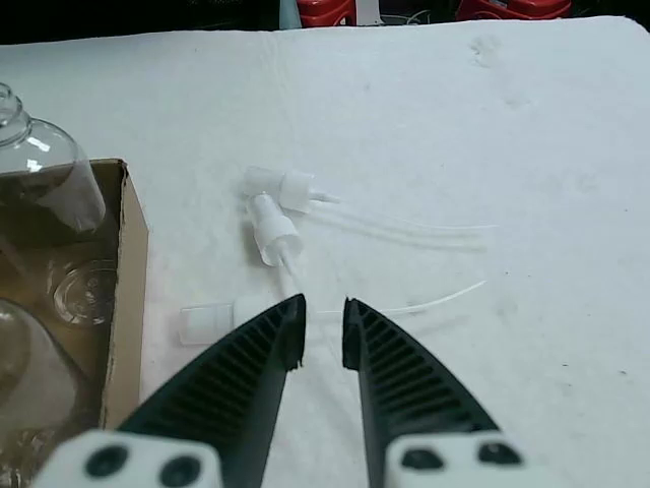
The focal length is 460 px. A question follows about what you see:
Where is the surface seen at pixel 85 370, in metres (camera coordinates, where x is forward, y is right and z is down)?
(0.204, -0.110, 0.056)

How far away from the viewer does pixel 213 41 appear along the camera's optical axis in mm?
391

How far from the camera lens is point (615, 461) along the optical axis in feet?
0.639

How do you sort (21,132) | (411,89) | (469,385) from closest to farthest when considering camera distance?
(21,132), (469,385), (411,89)

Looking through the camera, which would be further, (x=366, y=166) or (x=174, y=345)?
(x=366, y=166)

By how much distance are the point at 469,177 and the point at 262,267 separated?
5.97 inches

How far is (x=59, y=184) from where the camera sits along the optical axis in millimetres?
161

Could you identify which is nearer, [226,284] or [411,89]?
[226,284]

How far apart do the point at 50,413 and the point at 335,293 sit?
0.133 metres

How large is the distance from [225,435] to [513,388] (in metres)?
0.169

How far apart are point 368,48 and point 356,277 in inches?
9.60

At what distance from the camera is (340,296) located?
23.8 cm

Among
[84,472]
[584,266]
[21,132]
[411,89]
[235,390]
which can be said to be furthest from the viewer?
[411,89]

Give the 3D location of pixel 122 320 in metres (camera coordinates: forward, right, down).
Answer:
(0.177, -0.081, 0.029)

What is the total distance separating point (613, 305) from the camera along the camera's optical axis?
0.247m

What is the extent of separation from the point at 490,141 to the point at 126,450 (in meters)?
0.313

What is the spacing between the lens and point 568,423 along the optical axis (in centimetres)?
20.4

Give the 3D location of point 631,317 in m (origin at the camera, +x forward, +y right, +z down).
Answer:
(0.243, 0.157, 0.039)

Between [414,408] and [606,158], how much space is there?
0.310m

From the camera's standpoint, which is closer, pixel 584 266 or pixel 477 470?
pixel 477 470

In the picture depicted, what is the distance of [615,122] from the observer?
357 mm

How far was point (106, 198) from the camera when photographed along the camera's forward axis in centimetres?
21.7

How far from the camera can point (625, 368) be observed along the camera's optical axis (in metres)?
0.223
